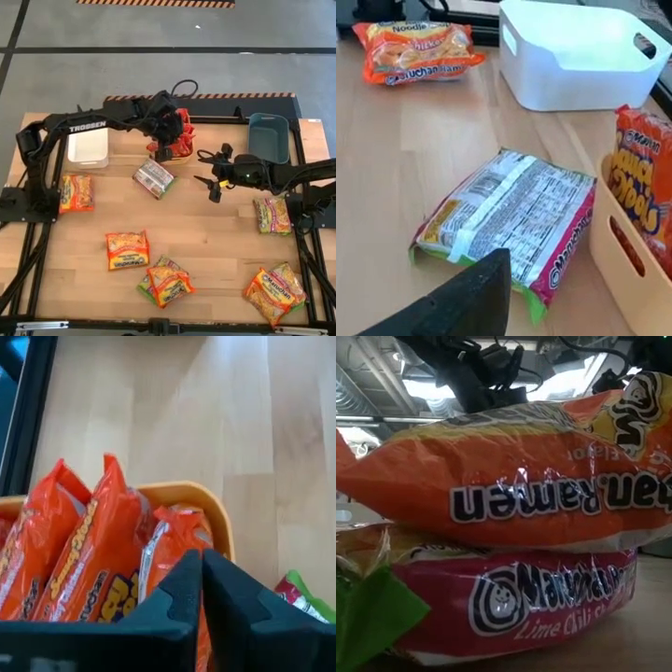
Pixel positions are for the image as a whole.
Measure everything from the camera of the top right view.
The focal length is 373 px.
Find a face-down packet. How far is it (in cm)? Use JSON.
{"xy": [512, 224], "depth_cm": 26.5}
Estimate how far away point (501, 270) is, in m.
0.096
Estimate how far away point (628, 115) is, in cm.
23.7
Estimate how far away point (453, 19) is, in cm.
54.3
